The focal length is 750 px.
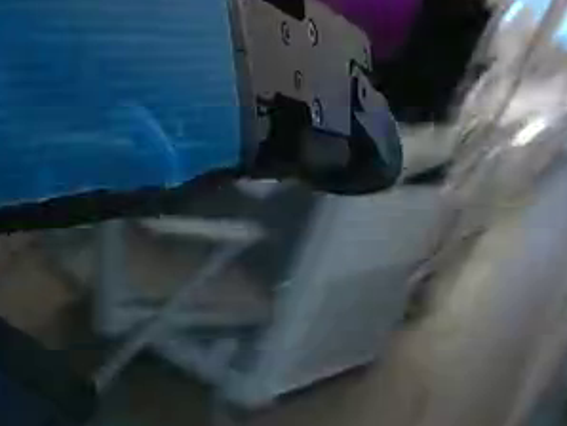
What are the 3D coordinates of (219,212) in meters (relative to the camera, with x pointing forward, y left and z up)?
(1.558, 0.134, -0.001)

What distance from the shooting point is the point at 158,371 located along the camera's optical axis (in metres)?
1.90

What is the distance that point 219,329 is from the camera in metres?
1.45

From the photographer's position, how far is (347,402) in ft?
7.05

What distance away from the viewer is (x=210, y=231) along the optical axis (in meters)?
1.24

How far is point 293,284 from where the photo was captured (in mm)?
1830

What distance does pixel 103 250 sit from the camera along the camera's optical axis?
1.22m

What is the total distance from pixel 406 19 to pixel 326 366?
1.01 metres

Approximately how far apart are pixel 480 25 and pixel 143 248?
3.485ft

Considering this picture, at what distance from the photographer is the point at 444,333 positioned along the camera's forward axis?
9.641 feet

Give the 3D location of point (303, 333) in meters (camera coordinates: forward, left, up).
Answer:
(1.955, -0.051, -0.321)

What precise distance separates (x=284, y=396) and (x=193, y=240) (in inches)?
34.61

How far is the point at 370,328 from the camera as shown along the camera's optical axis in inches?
93.48

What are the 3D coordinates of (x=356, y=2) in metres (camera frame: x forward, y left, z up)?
(1.760, -0.164, 0.472)

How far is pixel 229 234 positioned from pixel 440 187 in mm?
1204

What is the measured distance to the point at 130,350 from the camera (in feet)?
4.34
